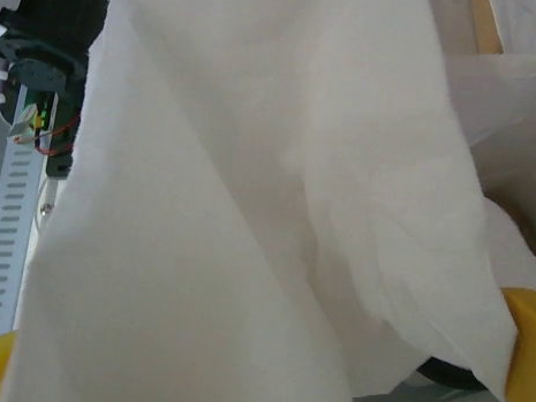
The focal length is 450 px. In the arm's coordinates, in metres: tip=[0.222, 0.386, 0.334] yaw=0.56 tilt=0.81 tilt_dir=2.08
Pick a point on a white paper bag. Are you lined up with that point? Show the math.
White paper bag: pixel (261, 249)
Where the gripper would land if lowered straight down: (324, 317)
Offset right in the image ≈ -0.013 m
Offset up in the image ≈ 0.014 m
Image right, in the arm's axes = (cos(yaw), sin(yaw)) = (cos(0.56), sin(0.56)) = (0.847, 0.531)
Image up, in the arm's axes = (-sin(yaw), cos(yaw)) = (-0.531, 0.847)
Move = offset right × image right + offset up × image up = -0.013 × (0.847, 0.531) + 0.014 × (-0.531, 0.847) = (-0.018, 0.005) m
Goal = tip + move = (0.222, 0.386) + (-0.018, 0.005) = (0.204, 0.391) m
Distance to move = √((-0.018)² + 0.005²) = 0.019 m
Lined up (within 0.02 m)? 0.019 < 0.02, so yes
